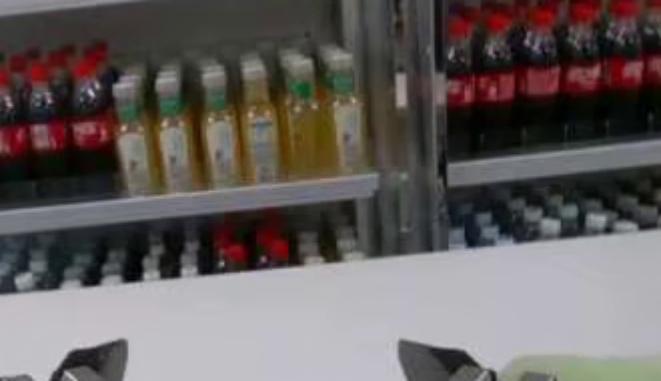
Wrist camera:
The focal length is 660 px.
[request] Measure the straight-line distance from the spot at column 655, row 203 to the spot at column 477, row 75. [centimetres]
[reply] 48.3 cm
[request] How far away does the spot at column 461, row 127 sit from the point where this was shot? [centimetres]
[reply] 116.2 cm
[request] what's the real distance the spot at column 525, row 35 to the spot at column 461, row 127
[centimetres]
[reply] 18.1 cm
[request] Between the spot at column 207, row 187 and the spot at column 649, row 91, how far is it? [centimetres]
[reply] 75.9 cm
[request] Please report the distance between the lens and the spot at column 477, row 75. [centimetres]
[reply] 114.6 cm
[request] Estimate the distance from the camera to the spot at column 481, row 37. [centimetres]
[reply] 115.5 cm
